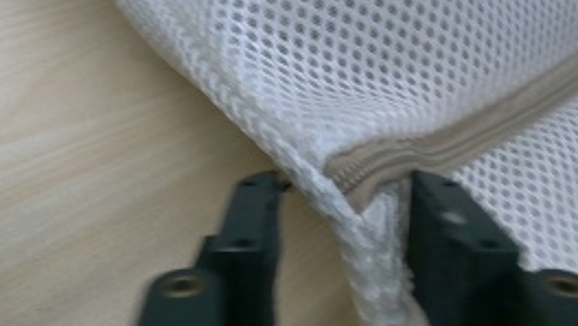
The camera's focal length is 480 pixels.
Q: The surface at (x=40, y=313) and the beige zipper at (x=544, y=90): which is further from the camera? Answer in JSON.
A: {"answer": "beige zipper at (x=544, y=90)"}
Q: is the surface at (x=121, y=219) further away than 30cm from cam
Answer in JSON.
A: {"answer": false}
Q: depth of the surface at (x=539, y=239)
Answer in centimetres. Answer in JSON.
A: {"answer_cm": 16.3}
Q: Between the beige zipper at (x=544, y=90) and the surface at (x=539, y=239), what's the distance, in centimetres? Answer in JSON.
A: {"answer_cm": 6.6}
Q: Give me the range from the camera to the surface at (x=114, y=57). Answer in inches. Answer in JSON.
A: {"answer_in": 8.2}
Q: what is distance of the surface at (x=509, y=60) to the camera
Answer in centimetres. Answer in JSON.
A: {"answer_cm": 18.8}
